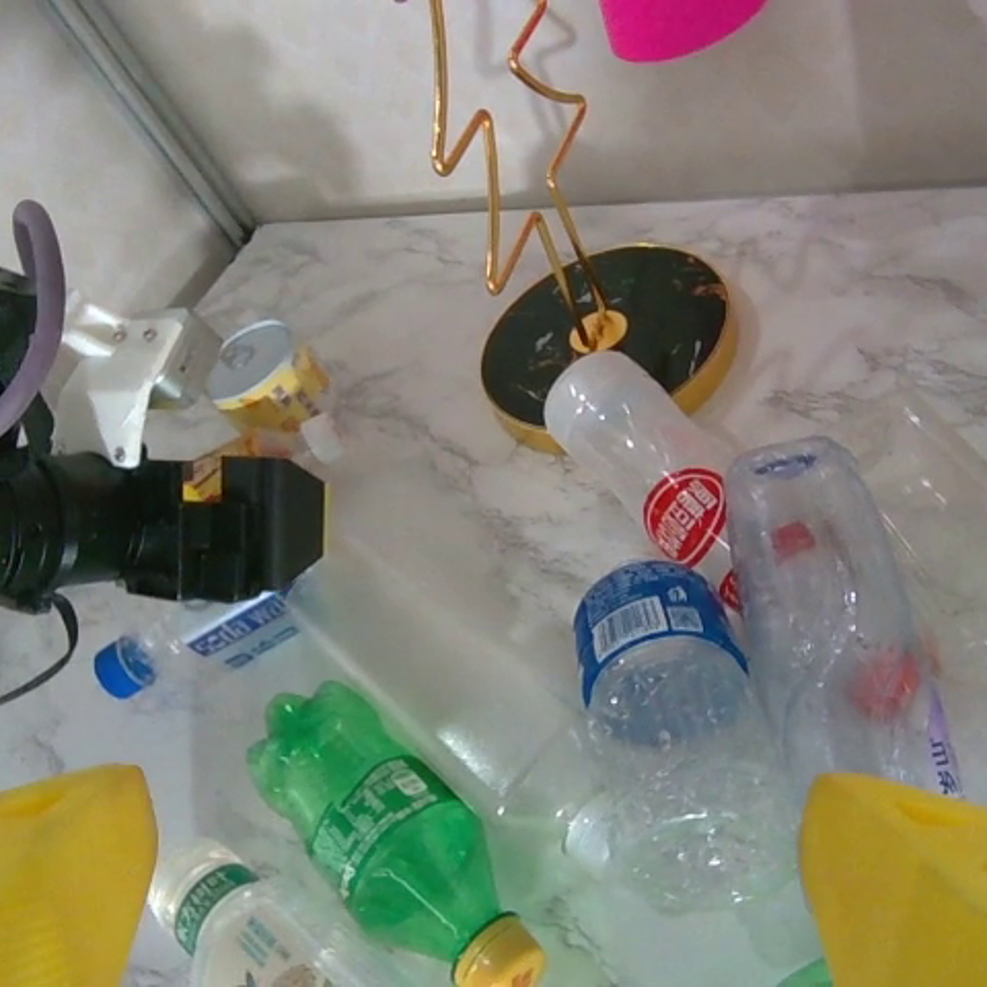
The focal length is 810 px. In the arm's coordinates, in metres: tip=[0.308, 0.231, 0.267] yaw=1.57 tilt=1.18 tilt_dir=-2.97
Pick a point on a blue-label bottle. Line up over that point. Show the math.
Blue-label bottle: pixel (669, 679)
Where the gripper would land: below the image
Offset right in the image ≈ -0.003 m
Offset up in the image ≈ 0.109 m
Image right, in the arm's axes = (cos(yaw), sin(yaw)) = (cos(1.57), sin(1.57)) = (0.001, 1.000)
Image up, in the arm's axes = (-sin(yaw), cos(yaw)) = (-1.000, 0.001)
Move = offset right × image right + offset up × image up = -0.003 × (0.001, 1.000) + 0.109 × (-1.000, 0.001) = (-0.109, -0.003) m
Goal = tip + move = (0.308, 0.231) + (-0.109, -0.003) = (0.199, 0.228) m
Distance to move = √((-0.109)² + (-0.003)²) = 0.109 m
Already lined up (within 0.02 m)? 0.109 ≥ 0.02, so no
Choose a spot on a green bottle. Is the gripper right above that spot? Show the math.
Green bottle: pixel (360, 813)
Where the gripper would land: below the image
Offset right in the image ≈ -0.130 m
Offset up in the image ≈ 0.081 m
Image right, in the arm's axes = (cos(yaw), sin(yaw)) = (cos(1.57), sin(1.57)) = (0.001, 1.000)
Image up, in the arm's axes = (-sin(yaw), cos(yaw)) = (-1.000, 0.001)
Move = offset right × image right + offset up × image up = -0.130 × (0.001, 1.000) + 0.081 × (-1.000, 0.001) = (-0.081, -0.130) m
Goal = tip + move = (0.308, 0.231) + (-0.081, -0.130) = (0.227, 0.101) m
Distance to move = √((-0.081)² + (-0.130)²) = 0.153 m
Lined up (within 0.02 m)? 0.153 ≥ 0.02, so no
